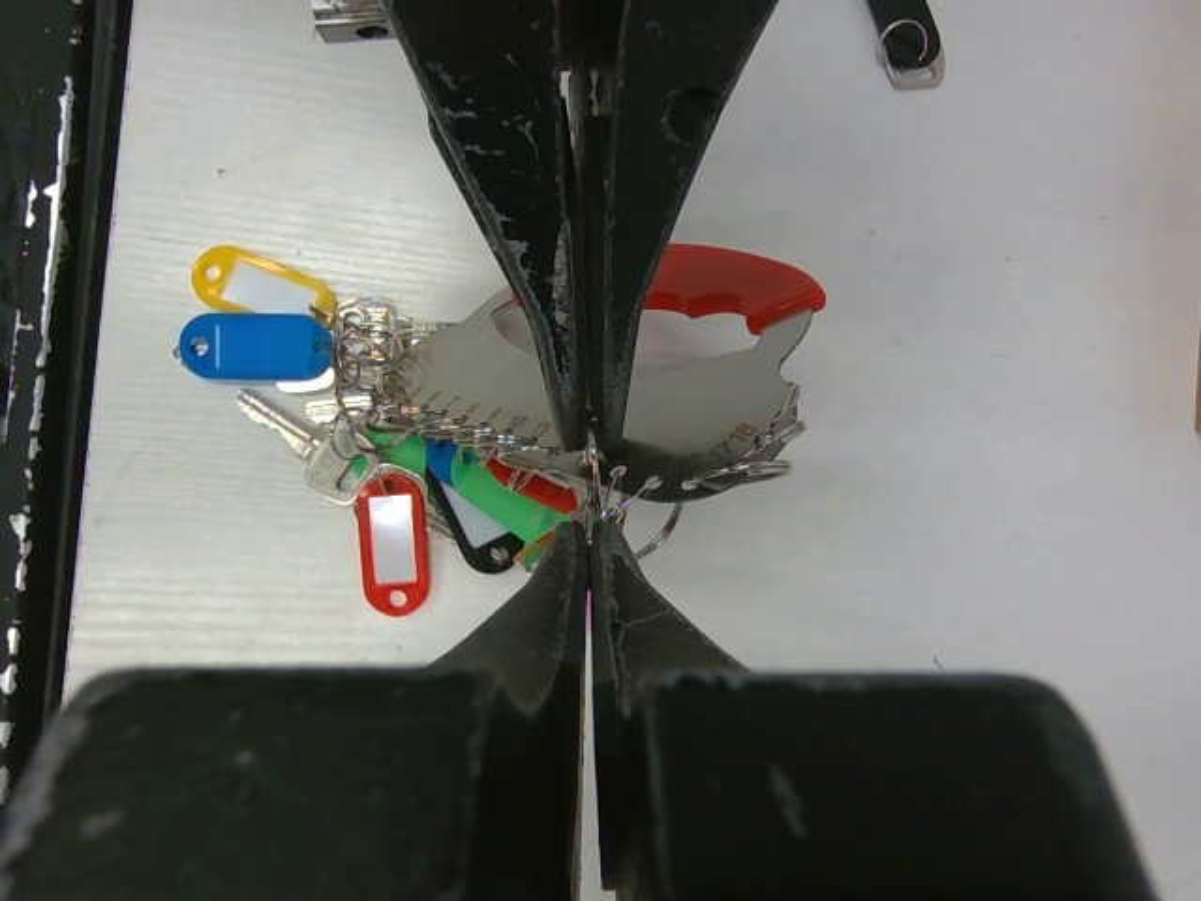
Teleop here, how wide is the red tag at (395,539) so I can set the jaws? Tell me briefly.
The estimated width of the red tag at (395,539) is 0.9 inches.
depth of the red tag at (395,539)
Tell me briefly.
The range from the camera to the red tag at (395,539) is 9.7 inches.
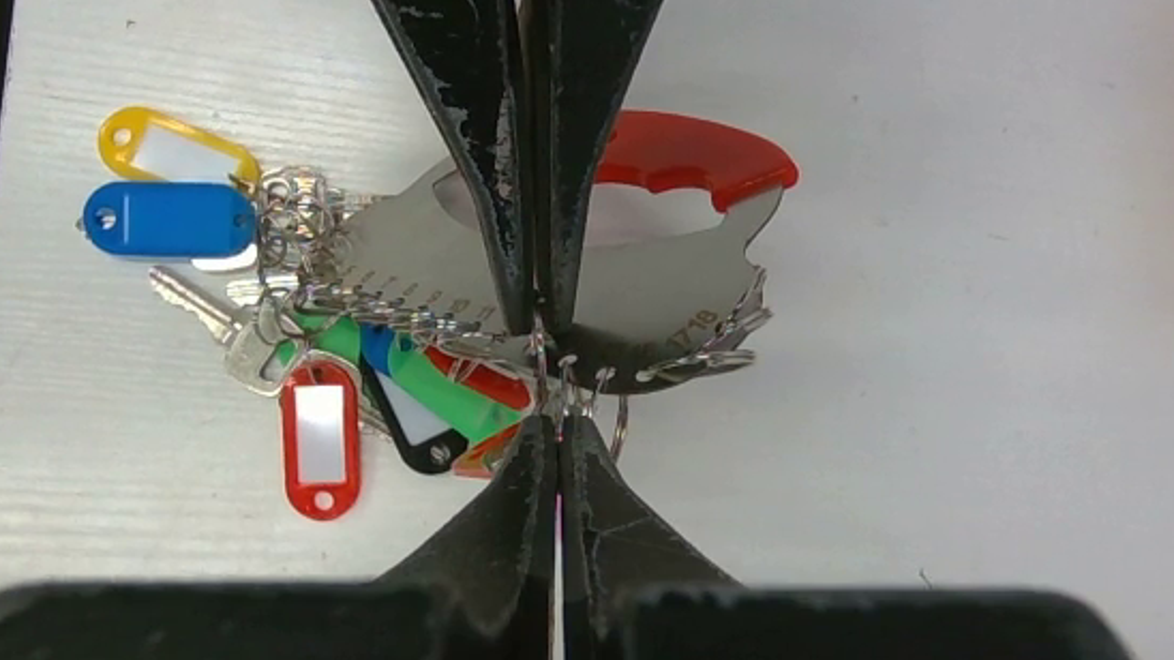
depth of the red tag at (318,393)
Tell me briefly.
The range from the camera to the red tag at (318,393) is 9.9 inches.
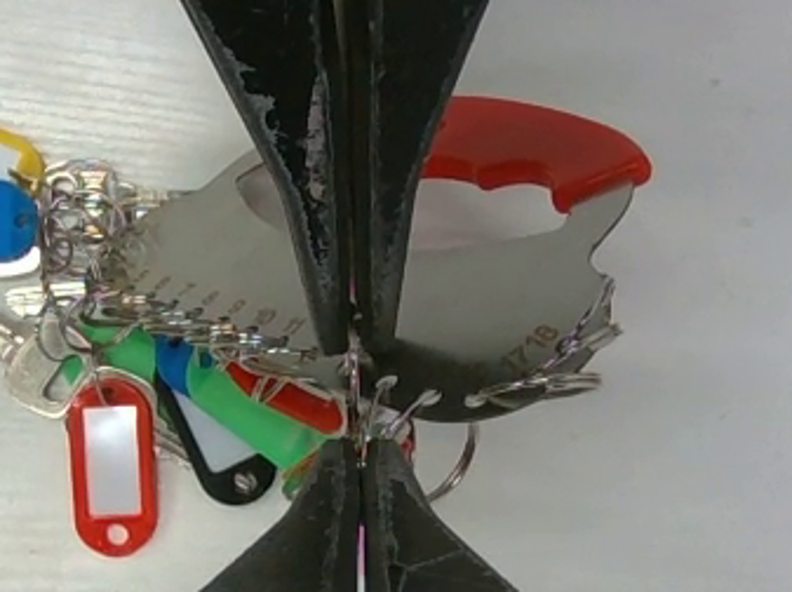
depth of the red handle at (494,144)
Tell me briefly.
The range from the camera to the red handle at (494,144) is 7.3 inches.
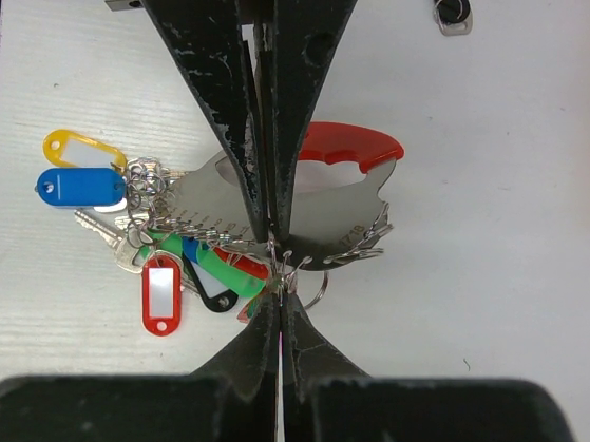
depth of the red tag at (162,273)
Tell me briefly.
The range from the camera to the red tag at (162,273) is 9.6 inches.
